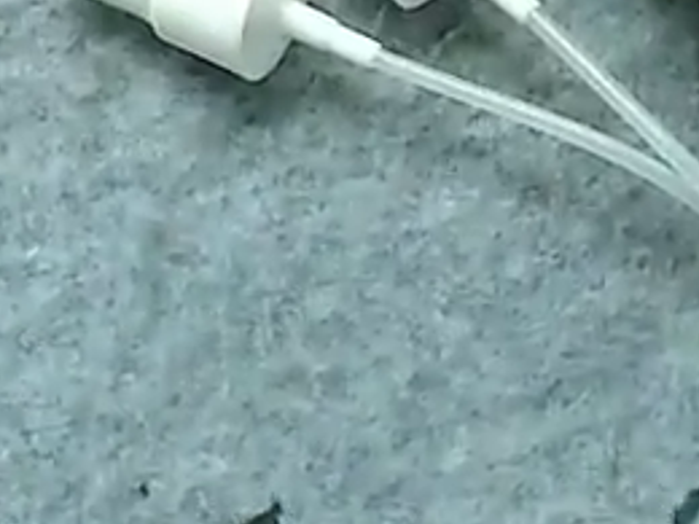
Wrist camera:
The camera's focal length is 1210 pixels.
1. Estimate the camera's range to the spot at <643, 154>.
18.6cm from the camera.
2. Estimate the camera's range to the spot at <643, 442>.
18.0cm from the camera.
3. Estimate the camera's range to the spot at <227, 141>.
19.8cm from the camera.
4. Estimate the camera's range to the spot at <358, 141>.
19.5cm from the camera.
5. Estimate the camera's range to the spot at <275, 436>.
18.7cm from the camera.
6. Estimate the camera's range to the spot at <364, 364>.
18.8cm from the camera.
